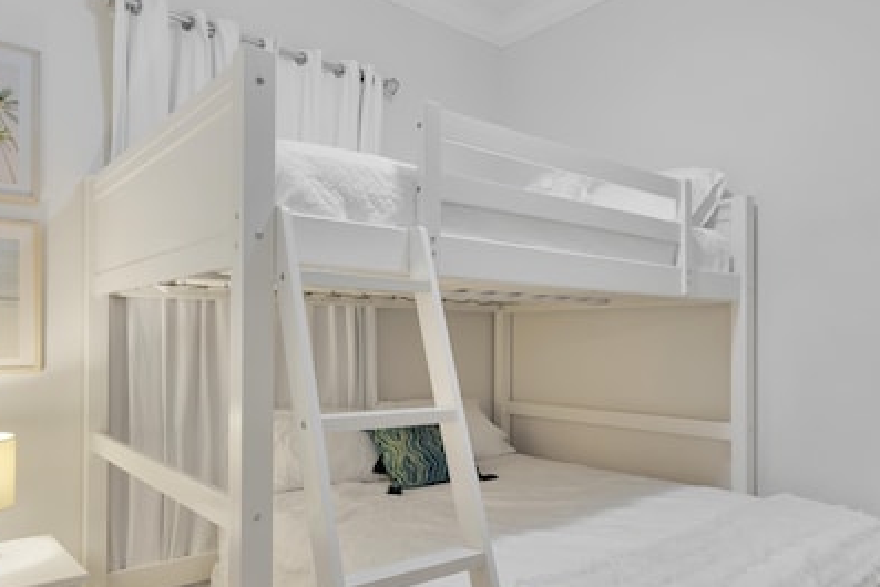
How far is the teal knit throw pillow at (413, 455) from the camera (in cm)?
263.9
